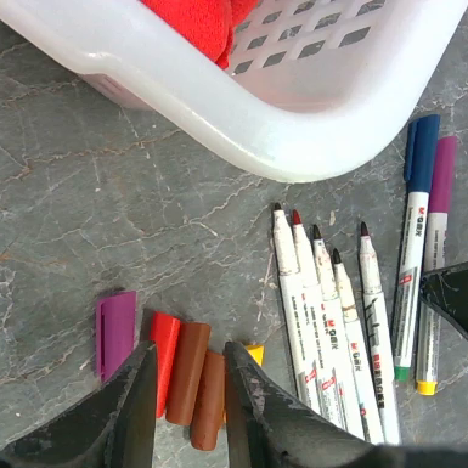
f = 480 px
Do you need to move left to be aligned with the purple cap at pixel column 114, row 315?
yes
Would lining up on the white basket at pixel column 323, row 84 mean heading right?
yes
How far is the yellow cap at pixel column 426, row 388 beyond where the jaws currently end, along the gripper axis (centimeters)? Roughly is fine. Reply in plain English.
The approach-axis offset between the TCP and the yellow cap at pixel column 426, row 388 is 4 cm.
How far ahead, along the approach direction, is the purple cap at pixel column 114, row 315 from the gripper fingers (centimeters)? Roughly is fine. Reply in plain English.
Depth-wise, along the approach, the purple cap at pixel column 114, row 315 lies in front of the fingers by 3 cm.
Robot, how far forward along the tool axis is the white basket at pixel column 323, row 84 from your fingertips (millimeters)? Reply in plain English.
The fingertips would draw even with the white basket at pixel column 323, row 84 after a forward move of 29 mm.
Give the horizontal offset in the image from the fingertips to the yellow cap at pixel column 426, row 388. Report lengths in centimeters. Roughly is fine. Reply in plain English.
Seen from the wrist camera, the yellow cap at pixel column 426, row 388 is offset from the fingertips by 13 cm right.
